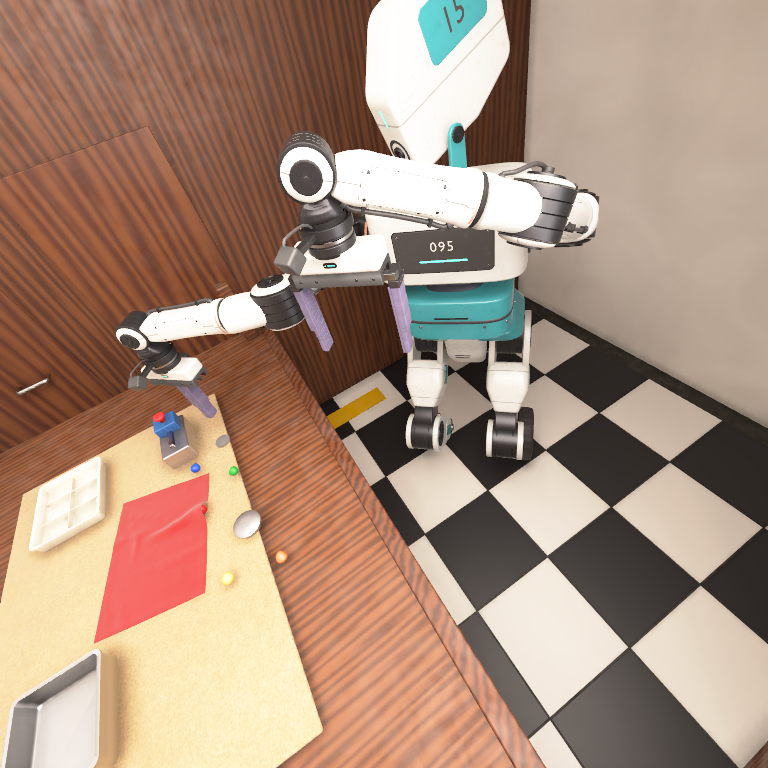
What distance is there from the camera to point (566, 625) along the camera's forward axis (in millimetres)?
1138

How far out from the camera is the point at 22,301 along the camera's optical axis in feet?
3.740

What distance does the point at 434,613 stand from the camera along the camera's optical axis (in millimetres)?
625

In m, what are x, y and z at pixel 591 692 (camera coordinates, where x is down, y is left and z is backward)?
(0.843, -0.567, -1.027)

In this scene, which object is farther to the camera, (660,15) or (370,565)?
(660,15)

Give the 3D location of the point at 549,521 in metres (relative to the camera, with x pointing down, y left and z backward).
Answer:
(0.493, -0.593, -1.348)

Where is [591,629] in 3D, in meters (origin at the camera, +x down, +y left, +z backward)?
(0.730, -0.617, -1.118)

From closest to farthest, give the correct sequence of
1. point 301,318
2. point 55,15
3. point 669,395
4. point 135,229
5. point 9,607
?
point 301,318, point 9,607, point 55,15, point 135,229, point 669,395

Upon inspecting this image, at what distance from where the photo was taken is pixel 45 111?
950 mm

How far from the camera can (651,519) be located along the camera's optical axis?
4.204ft

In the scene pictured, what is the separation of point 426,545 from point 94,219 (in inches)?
59.23

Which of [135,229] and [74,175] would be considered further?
[135,229]

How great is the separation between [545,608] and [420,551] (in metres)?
0.431

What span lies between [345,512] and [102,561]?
54.6 centimetres

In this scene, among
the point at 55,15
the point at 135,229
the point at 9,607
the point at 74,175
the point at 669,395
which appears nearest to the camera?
the point at 9,607

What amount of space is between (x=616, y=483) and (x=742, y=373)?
617 millimetres

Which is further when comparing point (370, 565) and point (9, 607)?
point (9, 607)

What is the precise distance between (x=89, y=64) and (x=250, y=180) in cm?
44.5

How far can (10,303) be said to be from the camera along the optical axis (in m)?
1.123

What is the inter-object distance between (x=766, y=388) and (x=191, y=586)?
188.4cm

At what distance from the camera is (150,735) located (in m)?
0.589

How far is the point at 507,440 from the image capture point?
114.2 cm

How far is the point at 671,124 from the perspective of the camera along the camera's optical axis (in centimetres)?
119.5
